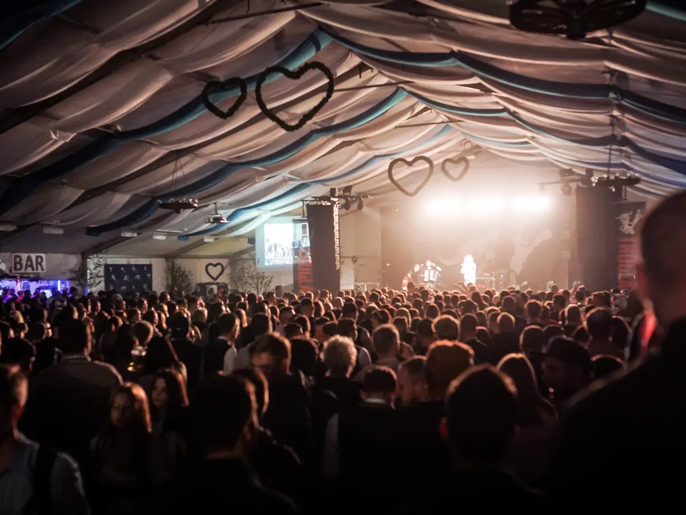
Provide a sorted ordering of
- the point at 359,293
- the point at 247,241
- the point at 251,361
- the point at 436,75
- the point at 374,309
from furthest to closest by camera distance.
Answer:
the point at 247,241 → the point at 359,293 → the point at 436,75 → the point at 374,309 → the point at 251,361

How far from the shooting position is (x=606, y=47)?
6413 millimetres

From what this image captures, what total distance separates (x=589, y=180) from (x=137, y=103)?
32.0 ft

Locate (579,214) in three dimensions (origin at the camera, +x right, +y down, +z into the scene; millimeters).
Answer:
(5038, -917, 14952)

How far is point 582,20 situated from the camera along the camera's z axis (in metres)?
4.12

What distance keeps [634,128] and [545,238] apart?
41.2ft

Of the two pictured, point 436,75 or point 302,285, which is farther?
point 302,285

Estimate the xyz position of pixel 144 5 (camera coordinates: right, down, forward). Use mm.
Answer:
(-2038, -2582, 7177)

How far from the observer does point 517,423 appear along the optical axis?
2.68m

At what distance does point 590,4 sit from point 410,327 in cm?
404

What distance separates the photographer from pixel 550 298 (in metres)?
11.3

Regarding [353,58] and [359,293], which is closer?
[353,58]

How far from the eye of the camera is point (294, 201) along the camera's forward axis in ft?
70.0

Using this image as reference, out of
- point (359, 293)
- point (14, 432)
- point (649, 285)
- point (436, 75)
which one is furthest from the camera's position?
point (359, 293)

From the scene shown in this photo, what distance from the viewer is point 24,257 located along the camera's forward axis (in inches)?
672

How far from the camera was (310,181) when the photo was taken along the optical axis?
17947 millimetres

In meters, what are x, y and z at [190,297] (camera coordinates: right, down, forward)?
(-2.17, 0.57, 9.96)

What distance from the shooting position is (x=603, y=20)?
4180 millimetres

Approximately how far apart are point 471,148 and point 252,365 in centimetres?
1871

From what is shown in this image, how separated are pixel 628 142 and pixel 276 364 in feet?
29.3

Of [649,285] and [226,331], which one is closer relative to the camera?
[649,285]

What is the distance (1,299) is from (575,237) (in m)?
12.6

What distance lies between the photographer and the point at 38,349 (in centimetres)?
539
